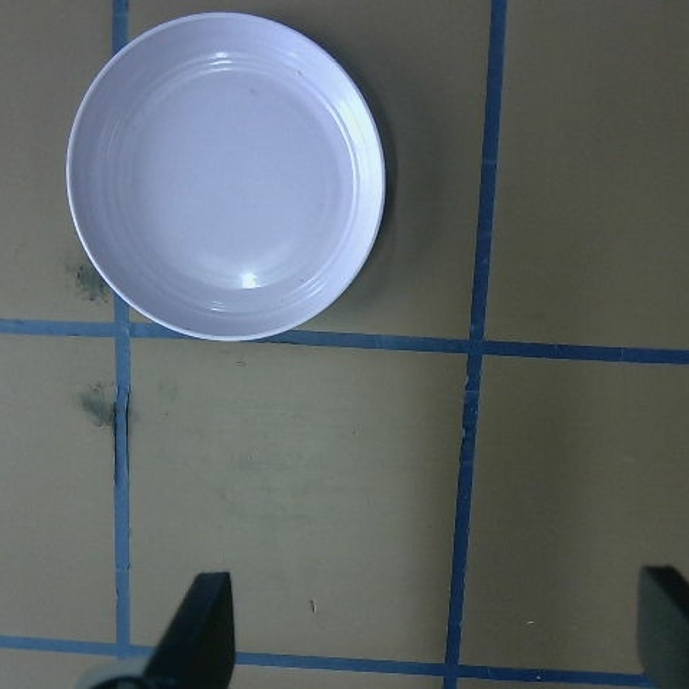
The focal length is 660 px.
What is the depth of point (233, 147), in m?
0.43
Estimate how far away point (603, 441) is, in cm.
45.5
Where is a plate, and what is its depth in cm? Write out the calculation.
Pixel: (226, 161)
Edge pixels: (66, 176), (383, 176)
Size in the image = 383 − 66 = 317 px
Actual size ≈ 19.7 cm
Depth = focal length × actual size ÷ size in the image = 660 × 19.7 ÷ 317 = 41.0 cm
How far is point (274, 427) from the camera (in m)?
0.46
